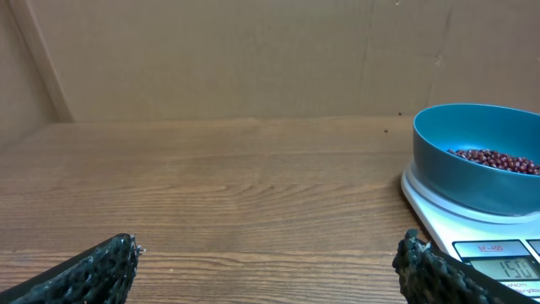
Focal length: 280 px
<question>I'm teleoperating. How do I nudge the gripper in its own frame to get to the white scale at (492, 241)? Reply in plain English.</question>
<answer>In the tool frame, the offset from the fingertips to the white scale at (492, 241) is 22.0 centimeters right, 12.5 centimeters down and 13.3 centimeters forward.</answer>
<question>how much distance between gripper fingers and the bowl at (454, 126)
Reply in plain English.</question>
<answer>Distance from the claw tips to the bowl at (454, 126) is estimated at 37.9 centimeters.</answer>
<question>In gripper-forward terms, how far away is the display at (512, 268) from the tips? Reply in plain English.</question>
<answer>Measured along the approach axis, the fingertips are short of the display at (512, 268) by 10.5 centimeters.</answer>
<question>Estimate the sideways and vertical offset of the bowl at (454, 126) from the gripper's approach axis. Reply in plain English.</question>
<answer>To line the gripper up with the bowl at (454, 126) in its own frame, it should move 25.0 centimeters right and 5.8 centimeters down.</answer>
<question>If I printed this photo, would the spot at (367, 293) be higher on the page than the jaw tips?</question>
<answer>No.</answer>
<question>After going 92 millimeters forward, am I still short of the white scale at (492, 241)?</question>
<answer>Yes.</answer>
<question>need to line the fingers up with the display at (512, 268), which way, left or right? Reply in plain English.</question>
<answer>To reach the display at (512, 268), the hand has to go right.</answer>
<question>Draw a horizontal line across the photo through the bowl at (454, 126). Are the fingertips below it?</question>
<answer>Yes.</answer>
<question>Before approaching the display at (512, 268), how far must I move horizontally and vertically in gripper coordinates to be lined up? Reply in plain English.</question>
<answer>To center the display at (512, 268) on the tool axis, the gripper moves 22.0 centimeters right and 13.1 centimeters down.</answer>
